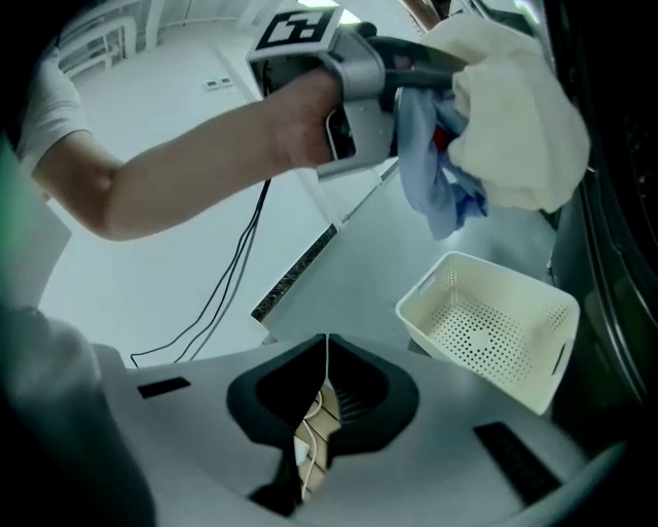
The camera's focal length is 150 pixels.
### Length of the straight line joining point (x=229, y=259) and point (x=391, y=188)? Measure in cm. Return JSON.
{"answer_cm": 160.3}

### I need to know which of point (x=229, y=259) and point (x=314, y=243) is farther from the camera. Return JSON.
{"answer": "point (x=314, y=243)"}

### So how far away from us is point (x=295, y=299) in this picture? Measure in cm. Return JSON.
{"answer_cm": 90.1}

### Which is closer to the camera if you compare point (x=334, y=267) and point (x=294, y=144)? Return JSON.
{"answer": "point (x=294, y=144)"}

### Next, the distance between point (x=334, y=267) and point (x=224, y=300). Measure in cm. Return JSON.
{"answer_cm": 67.3}

